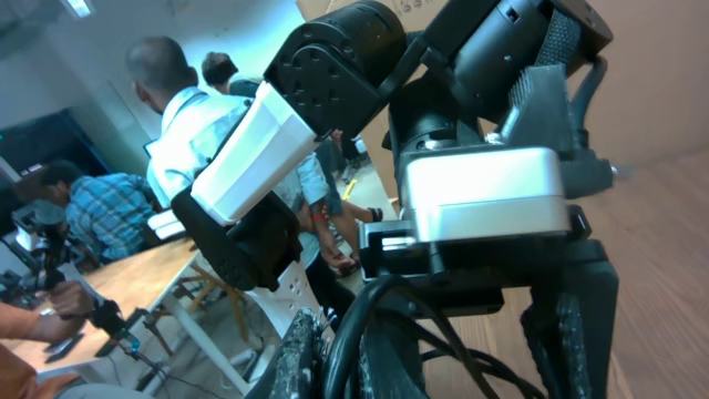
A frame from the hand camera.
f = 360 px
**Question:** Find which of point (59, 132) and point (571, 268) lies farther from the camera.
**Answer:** point (59, 132)

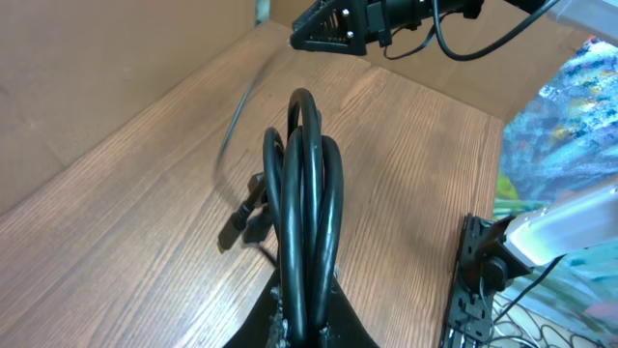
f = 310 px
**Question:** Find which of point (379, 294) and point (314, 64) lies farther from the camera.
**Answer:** point (314, 64)

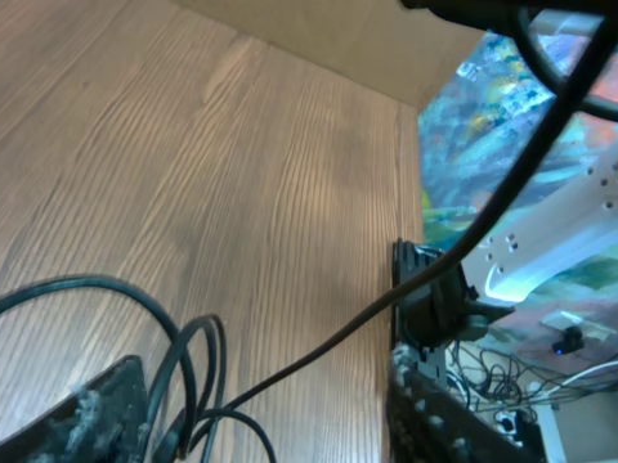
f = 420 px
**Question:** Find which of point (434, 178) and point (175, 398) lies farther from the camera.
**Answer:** point (434, 178)

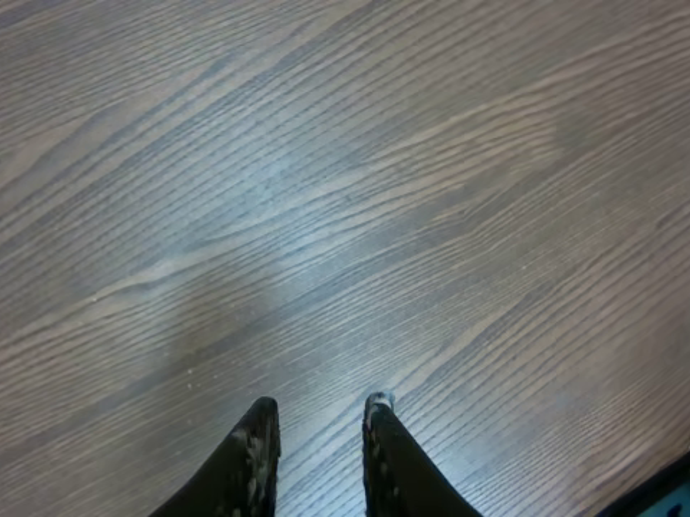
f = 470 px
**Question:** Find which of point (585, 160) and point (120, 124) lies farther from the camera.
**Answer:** point (585, 160)

